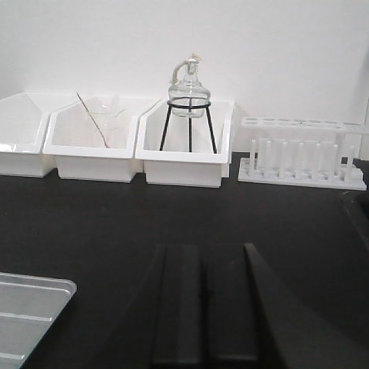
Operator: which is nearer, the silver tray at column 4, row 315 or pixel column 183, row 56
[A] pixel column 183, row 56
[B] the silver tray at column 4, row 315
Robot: [B] the silver tray at column 4, row 315
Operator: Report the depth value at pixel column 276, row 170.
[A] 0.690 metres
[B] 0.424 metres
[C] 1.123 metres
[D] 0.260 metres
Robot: [A] 0.690 metres
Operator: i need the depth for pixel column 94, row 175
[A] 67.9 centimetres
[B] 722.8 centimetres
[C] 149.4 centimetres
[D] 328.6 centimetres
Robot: [A] 67.9 centimetres
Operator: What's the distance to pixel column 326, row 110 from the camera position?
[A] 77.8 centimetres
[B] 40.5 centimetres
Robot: [A] 77.8 centimetres
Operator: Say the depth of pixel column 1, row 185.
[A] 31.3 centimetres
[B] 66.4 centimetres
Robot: [B] 66.4 centimetres
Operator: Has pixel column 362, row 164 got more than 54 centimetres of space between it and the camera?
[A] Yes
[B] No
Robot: [A] Yes
